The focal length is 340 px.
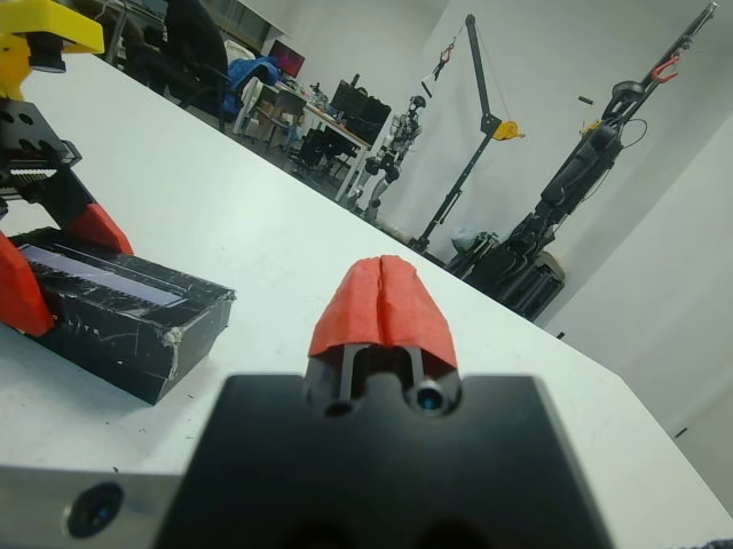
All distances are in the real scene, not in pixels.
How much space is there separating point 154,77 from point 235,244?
2.765 metres

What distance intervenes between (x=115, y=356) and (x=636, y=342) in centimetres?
284.9

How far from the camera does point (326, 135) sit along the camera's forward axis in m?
3.697

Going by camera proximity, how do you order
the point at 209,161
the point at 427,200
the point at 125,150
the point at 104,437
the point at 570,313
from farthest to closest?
1. the point at 427,200
2. the point at 570,313
3. the point at 209,161
4. the point at 125,150
5. the point at 104,437

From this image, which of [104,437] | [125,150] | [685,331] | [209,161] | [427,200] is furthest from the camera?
[427,200]

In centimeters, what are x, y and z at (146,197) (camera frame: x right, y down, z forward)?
(-21.4, -9.2, 31.5)

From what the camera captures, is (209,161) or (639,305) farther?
(639,305)

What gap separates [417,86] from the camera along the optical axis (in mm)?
2933

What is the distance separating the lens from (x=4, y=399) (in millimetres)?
128

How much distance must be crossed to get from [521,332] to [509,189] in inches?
106.00

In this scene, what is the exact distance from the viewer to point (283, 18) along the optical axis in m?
3.693

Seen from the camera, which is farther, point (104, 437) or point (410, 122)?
point (410, 122)

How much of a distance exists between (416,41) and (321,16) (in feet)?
3.627

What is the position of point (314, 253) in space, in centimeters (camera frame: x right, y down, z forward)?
(-7.6, -5.2, 40.8)

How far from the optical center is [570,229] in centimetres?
293.0

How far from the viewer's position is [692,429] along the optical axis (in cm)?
199.5

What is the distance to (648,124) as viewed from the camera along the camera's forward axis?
8.713 ft

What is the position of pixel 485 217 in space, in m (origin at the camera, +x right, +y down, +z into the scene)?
(0.958, -0.702, 3.050)

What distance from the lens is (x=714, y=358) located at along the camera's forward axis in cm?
197.4

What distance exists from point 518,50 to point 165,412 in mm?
3471

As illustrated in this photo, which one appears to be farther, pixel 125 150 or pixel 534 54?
pixel 534 54

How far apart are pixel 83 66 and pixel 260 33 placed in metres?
4.284

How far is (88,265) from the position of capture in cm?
16.7
